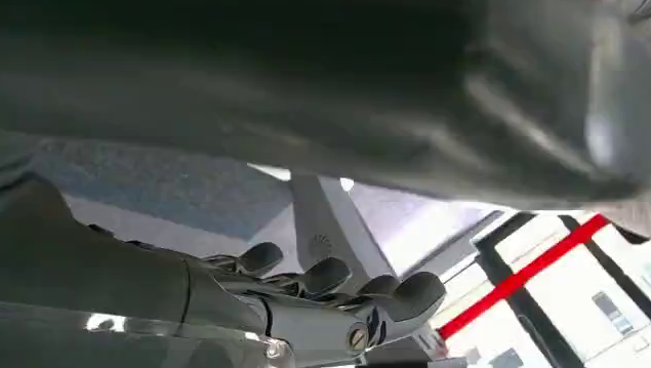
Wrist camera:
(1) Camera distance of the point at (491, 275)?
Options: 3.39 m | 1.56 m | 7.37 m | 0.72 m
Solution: 3.39 m
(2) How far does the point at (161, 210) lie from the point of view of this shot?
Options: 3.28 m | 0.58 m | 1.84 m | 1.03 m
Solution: 1.84 m
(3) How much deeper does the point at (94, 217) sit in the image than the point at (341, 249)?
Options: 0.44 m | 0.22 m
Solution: 0.44 m
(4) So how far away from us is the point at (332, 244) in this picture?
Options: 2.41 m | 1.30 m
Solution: 1.30 m
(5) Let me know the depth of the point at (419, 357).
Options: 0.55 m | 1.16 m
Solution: 1.16 m
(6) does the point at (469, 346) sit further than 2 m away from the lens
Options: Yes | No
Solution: Yes
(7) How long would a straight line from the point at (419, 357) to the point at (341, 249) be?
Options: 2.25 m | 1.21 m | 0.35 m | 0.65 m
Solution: 0.35 m
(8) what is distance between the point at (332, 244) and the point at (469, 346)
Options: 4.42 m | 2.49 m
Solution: 2.49 m
